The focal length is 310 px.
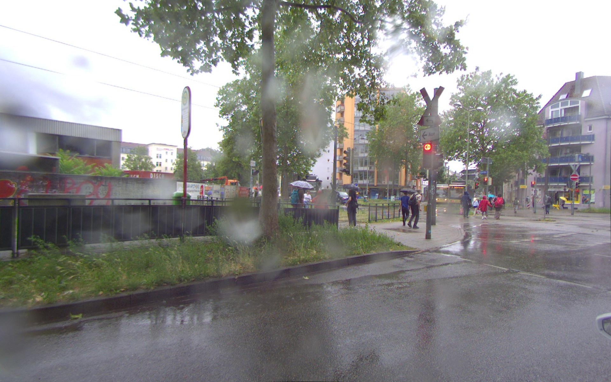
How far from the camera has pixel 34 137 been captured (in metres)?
17.9

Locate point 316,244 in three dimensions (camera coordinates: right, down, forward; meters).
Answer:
(0.20, 1.17, 7.37)

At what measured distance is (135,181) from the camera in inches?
674

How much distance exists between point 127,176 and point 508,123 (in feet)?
127

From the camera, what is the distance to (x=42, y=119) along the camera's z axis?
59.0 feet

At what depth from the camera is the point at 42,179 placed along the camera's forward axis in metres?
13.5

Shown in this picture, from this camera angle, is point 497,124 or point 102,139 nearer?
point 102,139

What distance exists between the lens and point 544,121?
4647cm

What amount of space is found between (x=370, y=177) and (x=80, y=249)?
64.1 meters

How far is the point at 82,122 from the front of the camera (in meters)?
19.4

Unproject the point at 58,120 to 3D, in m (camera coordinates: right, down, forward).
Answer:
(-14.80, -4.17, 18.61)

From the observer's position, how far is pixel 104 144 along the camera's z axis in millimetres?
22696

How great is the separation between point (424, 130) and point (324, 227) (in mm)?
5067

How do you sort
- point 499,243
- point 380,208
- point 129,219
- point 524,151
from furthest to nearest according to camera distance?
point 524,151 → point 499,243 → point 380,208 → point 129,219

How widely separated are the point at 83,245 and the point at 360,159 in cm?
6403

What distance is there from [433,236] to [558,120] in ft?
158

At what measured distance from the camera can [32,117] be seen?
58.1 ft

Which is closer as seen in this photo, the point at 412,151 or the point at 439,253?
the point at 439,253

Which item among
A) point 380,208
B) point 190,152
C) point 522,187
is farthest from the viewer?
point 190,152

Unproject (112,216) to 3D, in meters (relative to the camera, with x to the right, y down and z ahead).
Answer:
(-3.98, 0.46, 6.40)

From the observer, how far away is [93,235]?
20.3ft

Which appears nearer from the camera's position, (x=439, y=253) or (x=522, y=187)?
(x=439, y=253)

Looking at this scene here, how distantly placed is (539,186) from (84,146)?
2255 inches
